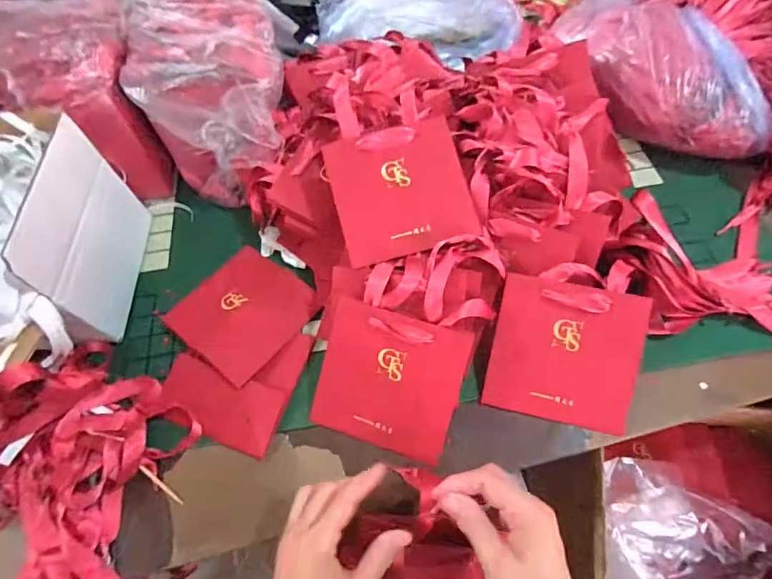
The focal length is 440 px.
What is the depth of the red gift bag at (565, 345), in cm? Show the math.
Edges: (493, 338), (640, 369)
Physical span ≈ 15.4 cm
Apparent span = sqrt((640 - 493)^2 + (369 - 338)^2) = 150 px
Depth = focal length * physical span / apparent span = 440 * 15.4 / 150 = 45.2 cm
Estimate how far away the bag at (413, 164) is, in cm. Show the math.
Edges: (339, 75), (390, 260)
Physical span ≈ 20.7 cm
Apparent span = sqrt((390 - 339)^2 + (260 - 75)^2) = 192 px
Depth = focal length * physical span / apparent span = 440 * 20.7 / 192 = 47.4 cm
